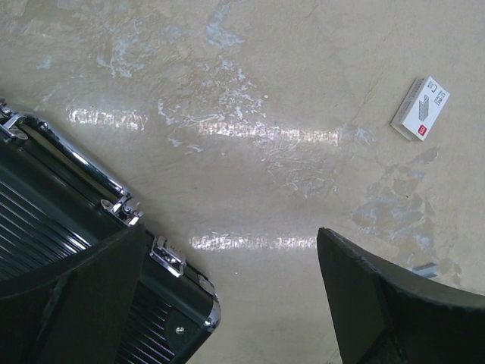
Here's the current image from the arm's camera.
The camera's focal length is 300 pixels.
the small white carton breadth:
3.4 cm
measured depth of the small white carton:
27.3 cm
max dimension of the small white carton:
5.6 cm
